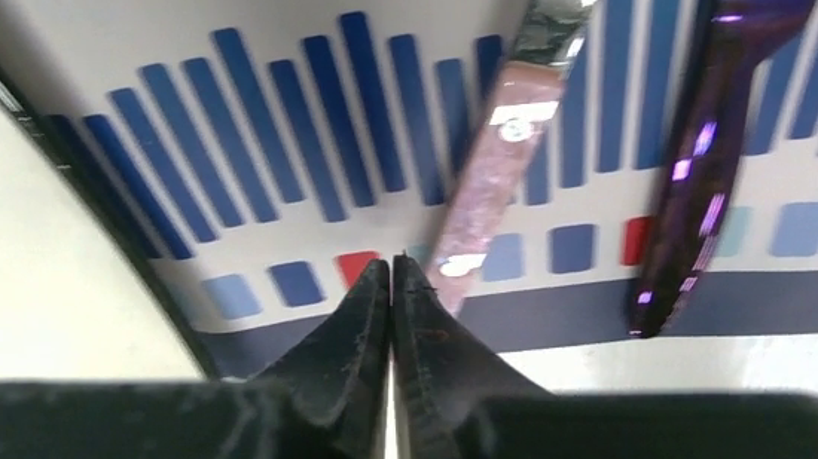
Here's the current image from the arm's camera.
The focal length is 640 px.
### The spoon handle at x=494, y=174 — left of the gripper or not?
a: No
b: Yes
a: No

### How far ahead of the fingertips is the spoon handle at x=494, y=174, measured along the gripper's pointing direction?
1.0cm

